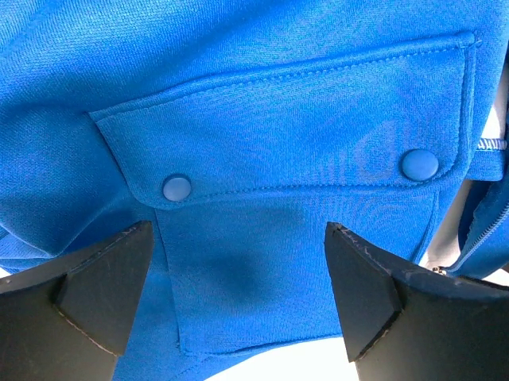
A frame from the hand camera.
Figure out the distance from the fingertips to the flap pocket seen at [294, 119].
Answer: 0.057 metres.
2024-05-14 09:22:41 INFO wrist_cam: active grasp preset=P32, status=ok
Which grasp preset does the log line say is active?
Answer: The log line gives the active grasp preset as P32.
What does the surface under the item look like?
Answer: It looks plain and white or very pale where it shows around the edges.
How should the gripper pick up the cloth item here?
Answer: Pinch a fold of the fabric gently and lift slowly, without pulling on the round fasteners.
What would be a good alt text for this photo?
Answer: A blue fabric pocket with a buttoned flap, seen between two dark gripper fingers.
